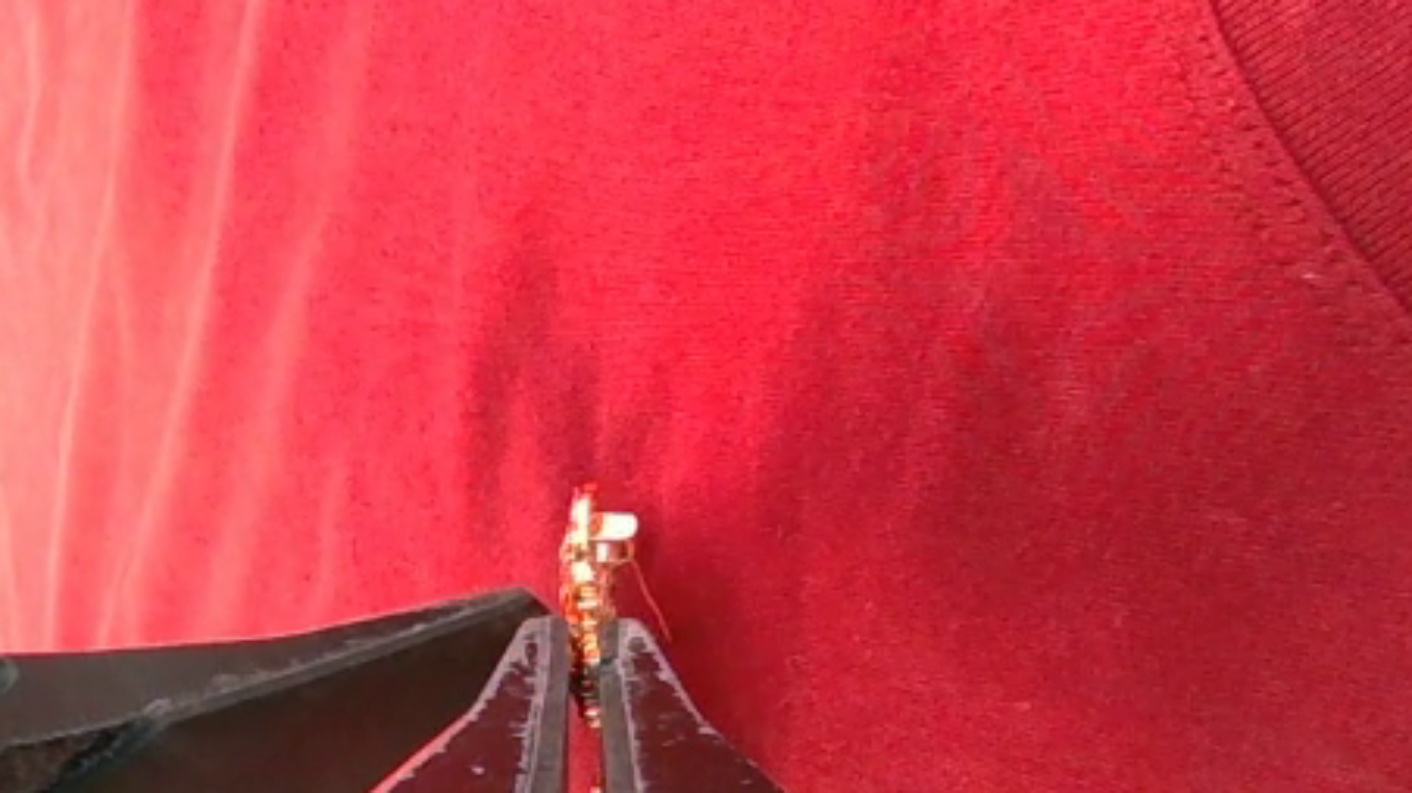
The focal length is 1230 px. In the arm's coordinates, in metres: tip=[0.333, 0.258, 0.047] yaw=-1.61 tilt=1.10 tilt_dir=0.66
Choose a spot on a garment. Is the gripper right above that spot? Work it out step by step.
Garment: pixel (1004, 185)
Spot straight below the gripper: (733, 616)
Gap right in the image ≈ 0.040 m
Gap up in the image ≈ 0.053 m
Image right, in the arm's axes = (cos(yaw), sin(yaw)) = (cos(-1.61), sin(-1.61)) = (-0.039, -0.999)
Image up, in the arm's axes = (-sin(yaw), cos(yaw)) = (0.999, -0.039)
Move = gap right × image right + gap up × image up = 0.040 × (-0.039, -0.999) + 0.053 × (0.999, -0.039) = (0.051, -0.042) m
Target = tip + move = (0.333, 0.258) + (0.051, -0.042) = (0.384, 0.216) m
Length of the move = √(0.051² + (-0.042)²) = 0.066 m
Lined up (within 0.02 m)? 0.066 ≥ 0.02, so no
